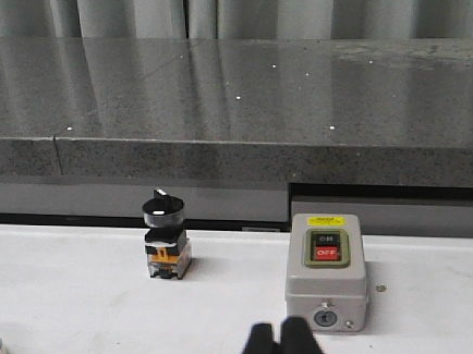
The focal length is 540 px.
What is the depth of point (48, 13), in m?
1.122
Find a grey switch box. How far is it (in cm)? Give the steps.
Pixel: (327, 279)
Edges: (287, 272), (365, 272)
Span in the image = 365 - 287 = 78 px
Real span ≈ 5.6 cm
Distance = focal length · real span / span in the image = 540 · 5.6 / 78 = 38.8 cm
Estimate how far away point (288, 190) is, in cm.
52.2
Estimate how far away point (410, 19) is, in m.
1.048
